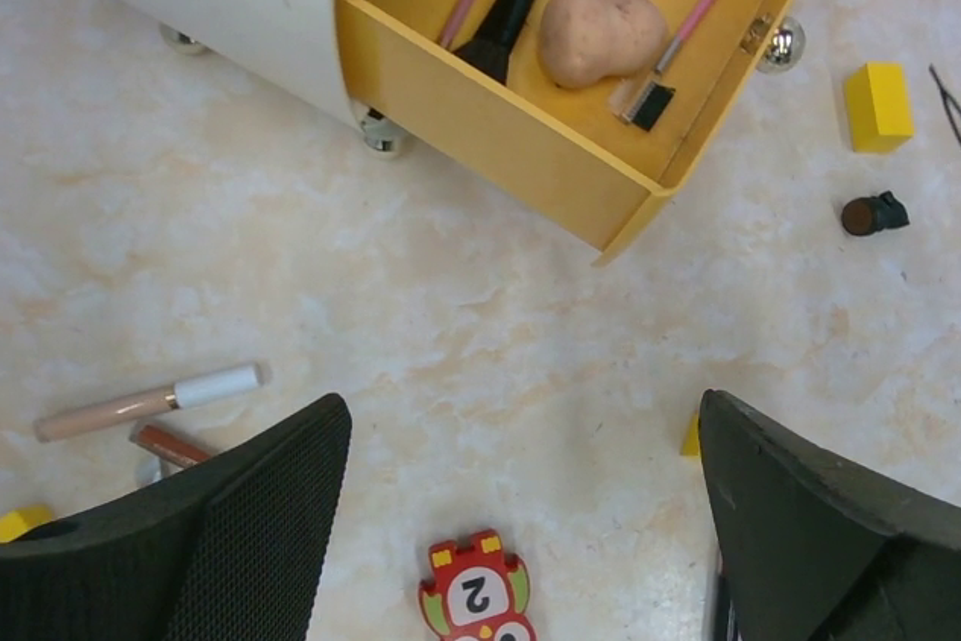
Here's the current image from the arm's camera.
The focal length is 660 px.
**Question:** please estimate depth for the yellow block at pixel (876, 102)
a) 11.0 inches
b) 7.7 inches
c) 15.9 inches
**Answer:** c

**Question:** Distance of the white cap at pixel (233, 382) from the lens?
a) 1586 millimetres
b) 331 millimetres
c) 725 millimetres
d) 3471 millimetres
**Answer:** b

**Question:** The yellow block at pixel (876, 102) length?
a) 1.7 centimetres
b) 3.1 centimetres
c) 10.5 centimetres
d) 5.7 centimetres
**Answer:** d

